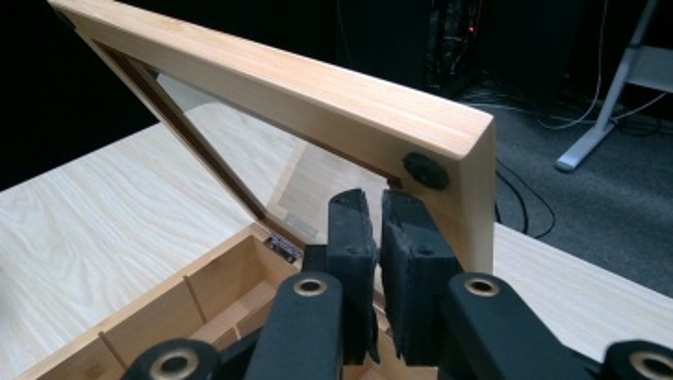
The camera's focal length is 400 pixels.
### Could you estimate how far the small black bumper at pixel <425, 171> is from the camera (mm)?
roughly 88 mm

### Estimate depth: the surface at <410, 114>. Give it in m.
roughly 0.085 m

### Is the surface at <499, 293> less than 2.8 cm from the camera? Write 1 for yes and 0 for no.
0

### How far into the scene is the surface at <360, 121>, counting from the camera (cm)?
roughly 8.9 cm

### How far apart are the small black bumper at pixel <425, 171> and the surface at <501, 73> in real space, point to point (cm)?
roughly 224.5 cm

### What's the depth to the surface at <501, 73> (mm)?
roughly 2084 mm

